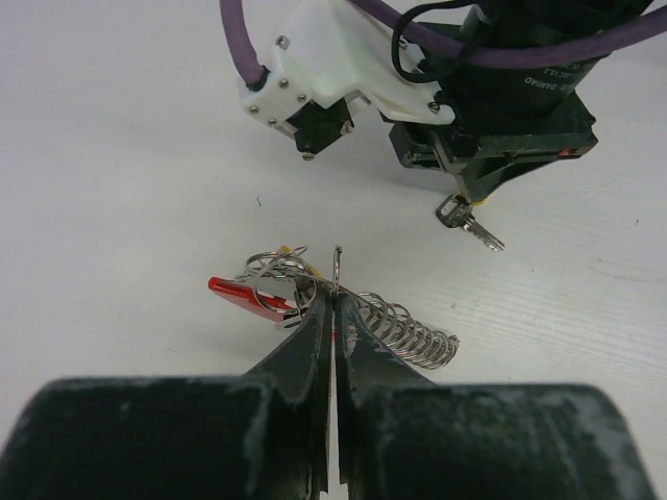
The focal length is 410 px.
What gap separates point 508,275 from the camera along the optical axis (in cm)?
27.2

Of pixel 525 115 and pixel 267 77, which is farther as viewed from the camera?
pixel 525 115

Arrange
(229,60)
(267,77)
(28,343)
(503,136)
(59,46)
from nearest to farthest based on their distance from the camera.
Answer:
(267,77), (503,136), (28,343), (229,60), (59,46)

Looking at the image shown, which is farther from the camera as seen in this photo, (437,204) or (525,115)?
(437,204)

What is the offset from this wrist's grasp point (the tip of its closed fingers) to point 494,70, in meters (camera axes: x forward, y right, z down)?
(0.010, 0.063, -0.090)

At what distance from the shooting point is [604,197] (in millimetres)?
283

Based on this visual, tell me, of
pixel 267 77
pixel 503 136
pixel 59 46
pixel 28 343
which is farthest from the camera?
pixel 59 46

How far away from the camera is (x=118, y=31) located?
374 mm

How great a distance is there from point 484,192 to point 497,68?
120mm

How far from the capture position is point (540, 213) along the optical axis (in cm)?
28.4

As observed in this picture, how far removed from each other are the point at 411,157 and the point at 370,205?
106 mm

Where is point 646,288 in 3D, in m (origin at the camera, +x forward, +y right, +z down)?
(0.262, 0.200, 0.025)

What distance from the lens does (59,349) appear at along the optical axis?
11.17 inches

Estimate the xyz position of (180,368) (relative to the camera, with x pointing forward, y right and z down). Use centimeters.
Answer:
(27.2, -10.7, 8.0)

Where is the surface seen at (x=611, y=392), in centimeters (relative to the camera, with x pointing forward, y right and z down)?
(24.5, 16.5, 8.7)

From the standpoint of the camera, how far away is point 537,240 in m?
0.278

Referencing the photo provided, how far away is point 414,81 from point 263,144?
18.5 cm

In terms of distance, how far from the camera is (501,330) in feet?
0.858

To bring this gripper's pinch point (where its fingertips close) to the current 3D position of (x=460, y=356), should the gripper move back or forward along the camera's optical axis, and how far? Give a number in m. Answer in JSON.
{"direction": "forward", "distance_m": 0.109}

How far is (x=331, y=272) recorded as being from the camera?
283mm

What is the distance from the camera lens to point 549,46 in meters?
0.144

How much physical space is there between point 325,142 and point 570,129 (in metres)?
0.109

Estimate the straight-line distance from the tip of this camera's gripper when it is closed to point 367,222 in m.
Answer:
0.150

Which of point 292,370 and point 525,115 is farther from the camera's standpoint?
point 525,115

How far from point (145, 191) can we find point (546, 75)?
0.285 metres

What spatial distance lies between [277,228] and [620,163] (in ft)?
0.830

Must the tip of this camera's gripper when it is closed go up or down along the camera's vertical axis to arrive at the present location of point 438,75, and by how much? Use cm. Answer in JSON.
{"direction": "up", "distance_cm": 8.9}
